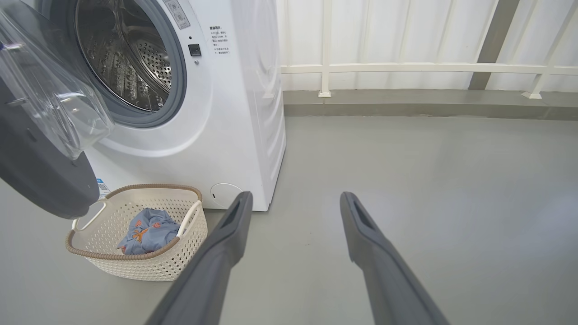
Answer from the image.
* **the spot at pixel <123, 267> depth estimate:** 0.452 meters
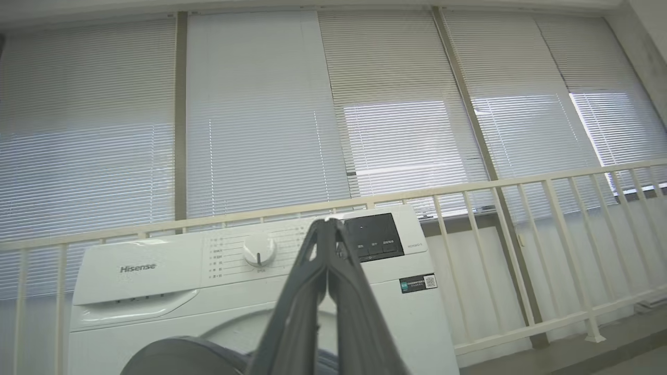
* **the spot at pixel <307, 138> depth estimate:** 1.294 meters
